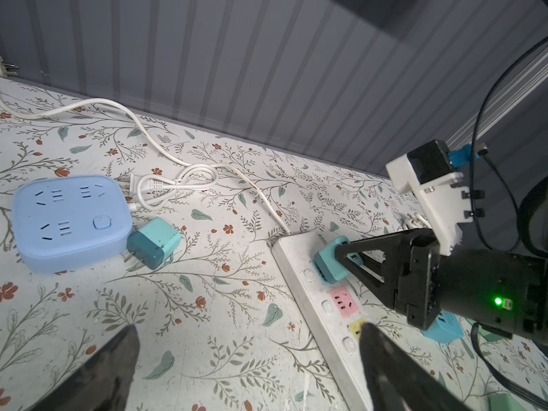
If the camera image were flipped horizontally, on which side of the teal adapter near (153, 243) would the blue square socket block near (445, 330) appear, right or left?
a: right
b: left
b

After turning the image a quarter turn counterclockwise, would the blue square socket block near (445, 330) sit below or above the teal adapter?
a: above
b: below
a

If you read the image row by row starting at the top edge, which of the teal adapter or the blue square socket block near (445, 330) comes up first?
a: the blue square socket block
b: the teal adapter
b

